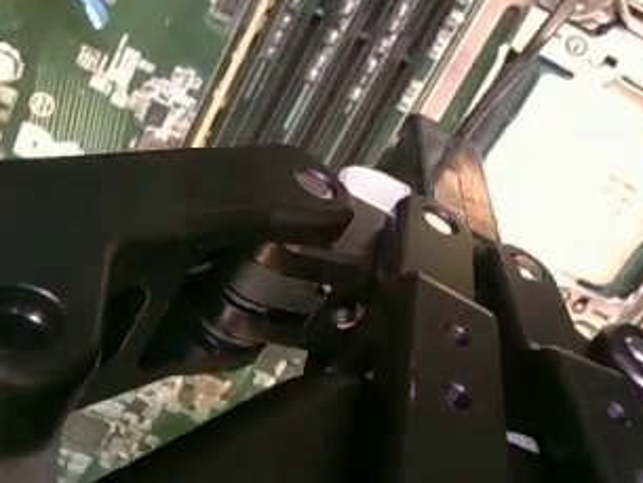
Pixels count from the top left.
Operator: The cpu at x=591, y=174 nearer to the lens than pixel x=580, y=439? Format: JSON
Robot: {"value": false}
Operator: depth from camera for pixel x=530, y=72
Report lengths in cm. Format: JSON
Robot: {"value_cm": 17.0}
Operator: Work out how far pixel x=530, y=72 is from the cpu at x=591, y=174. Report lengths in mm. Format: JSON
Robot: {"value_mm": 27}
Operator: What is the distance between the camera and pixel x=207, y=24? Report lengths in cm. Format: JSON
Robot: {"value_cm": 17.4}
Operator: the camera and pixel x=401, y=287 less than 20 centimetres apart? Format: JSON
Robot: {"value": true}
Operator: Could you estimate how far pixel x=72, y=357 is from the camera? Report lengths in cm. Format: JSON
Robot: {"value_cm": 7.0}
